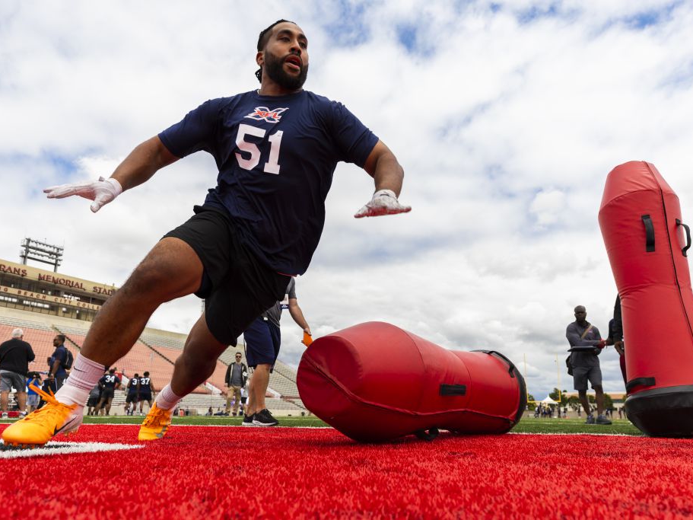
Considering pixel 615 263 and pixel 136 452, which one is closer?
pixel 136 452

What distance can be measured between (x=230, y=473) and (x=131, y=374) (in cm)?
3498

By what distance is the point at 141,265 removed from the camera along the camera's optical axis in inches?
80.8

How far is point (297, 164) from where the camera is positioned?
8.26ft

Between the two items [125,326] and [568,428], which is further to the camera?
[568,428]

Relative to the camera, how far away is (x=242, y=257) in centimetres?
238

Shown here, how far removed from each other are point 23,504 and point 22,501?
0.04 m

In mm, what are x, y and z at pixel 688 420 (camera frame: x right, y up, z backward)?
(2556, -1198, -3704)

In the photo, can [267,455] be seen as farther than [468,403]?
No

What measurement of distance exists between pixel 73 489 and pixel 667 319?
13.9 feet

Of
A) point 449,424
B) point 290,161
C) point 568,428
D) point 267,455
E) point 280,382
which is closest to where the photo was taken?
point 267,455

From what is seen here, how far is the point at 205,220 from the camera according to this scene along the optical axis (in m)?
2.33

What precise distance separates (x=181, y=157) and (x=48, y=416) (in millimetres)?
1397

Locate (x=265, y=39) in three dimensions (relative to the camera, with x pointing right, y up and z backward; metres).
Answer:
(-0.46, 1.26, -2.90)

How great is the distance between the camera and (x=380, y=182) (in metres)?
2.39

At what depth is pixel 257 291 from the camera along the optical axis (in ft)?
8.11

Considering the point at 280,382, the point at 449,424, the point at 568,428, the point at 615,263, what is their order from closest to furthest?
the point at 449,424 < the point at 615,263 < the point at 568,428 < the point at 280,382

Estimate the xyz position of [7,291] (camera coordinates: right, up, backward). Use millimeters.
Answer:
(-30695, -2883, -46932)

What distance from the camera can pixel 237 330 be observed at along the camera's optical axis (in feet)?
8.62

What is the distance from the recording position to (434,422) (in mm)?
3144

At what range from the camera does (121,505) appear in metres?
1.13

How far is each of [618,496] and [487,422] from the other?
104 inches

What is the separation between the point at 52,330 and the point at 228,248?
141 feet
